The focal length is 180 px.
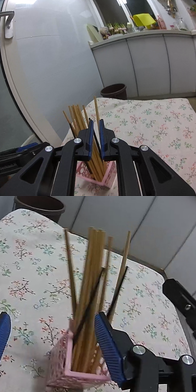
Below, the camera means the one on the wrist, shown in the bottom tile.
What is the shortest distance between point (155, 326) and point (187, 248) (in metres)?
0.924

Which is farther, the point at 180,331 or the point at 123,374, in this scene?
the point at 180,331

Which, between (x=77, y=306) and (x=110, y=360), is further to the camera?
(x=77, y=306)

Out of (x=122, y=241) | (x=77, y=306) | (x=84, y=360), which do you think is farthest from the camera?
(x=122, y=241)

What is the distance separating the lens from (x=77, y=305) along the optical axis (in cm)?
20.4

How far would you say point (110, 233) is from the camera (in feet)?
3.608

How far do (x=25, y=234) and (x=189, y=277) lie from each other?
1.058 meters

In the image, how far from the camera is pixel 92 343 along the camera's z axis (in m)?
0.233

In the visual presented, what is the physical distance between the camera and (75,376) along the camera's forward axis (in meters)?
0.184

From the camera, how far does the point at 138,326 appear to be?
0.436 meters

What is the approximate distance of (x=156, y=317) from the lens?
0.493 meters

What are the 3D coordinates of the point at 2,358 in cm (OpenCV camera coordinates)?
(-14.3, 10.8, 23.5)

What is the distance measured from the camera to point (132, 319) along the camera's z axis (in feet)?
1.452

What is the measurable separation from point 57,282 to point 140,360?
0.343 m

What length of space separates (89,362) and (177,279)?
113.8cm

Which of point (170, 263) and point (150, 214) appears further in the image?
point (170, 263)

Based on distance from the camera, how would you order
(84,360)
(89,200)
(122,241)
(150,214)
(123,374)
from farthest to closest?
(122,241), (150,214), (89,200), (84,360), (123,374)

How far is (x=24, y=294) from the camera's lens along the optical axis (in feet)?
1.080

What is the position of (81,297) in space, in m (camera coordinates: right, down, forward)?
(-0.019, 0.004, 0.199)

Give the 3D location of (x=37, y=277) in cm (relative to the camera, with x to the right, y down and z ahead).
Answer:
(-13.4, -3.6, 37.2)

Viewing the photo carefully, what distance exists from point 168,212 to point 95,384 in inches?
43.62

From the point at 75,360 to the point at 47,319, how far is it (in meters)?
0.123

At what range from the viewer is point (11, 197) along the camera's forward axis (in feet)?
2.544
